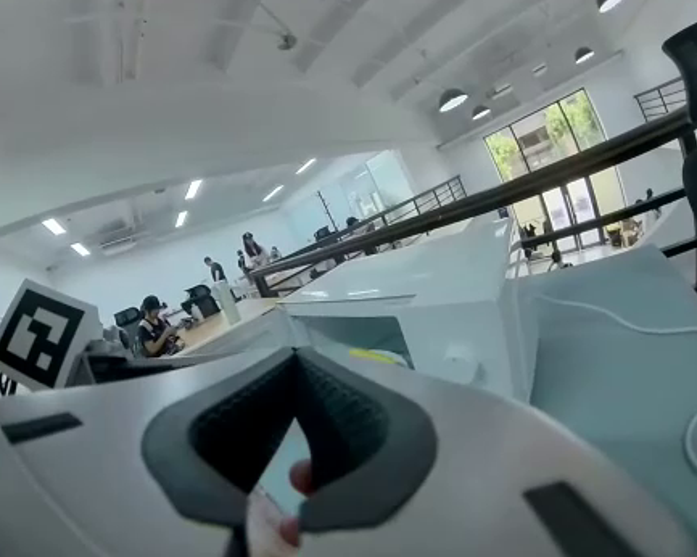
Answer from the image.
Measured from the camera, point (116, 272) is 3950 millimetres away.
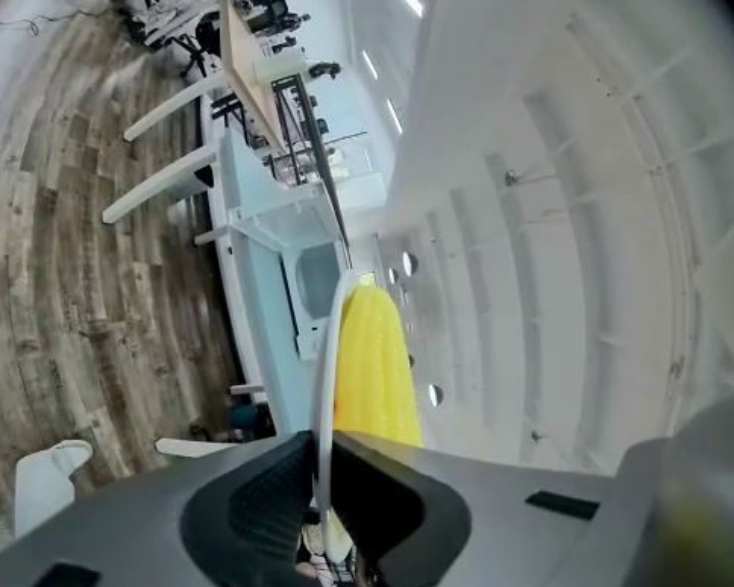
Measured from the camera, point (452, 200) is 5211 millimetres away.
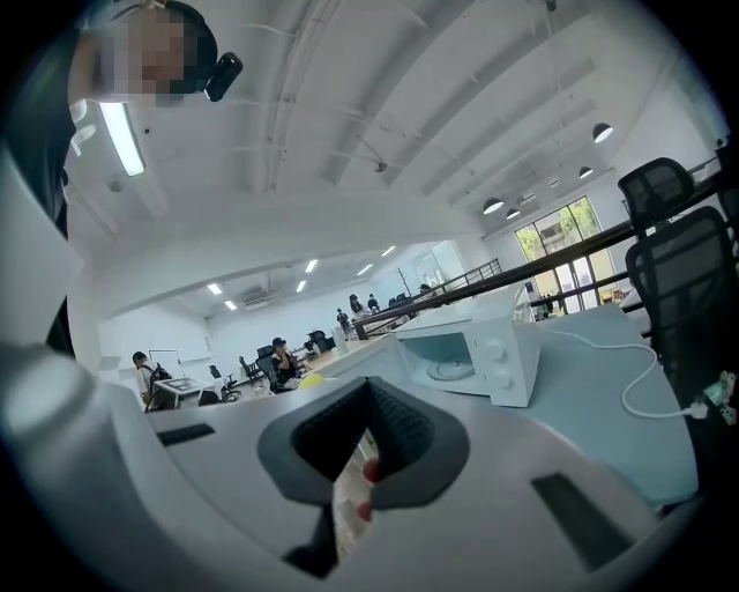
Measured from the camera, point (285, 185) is 2648 millimetres away.
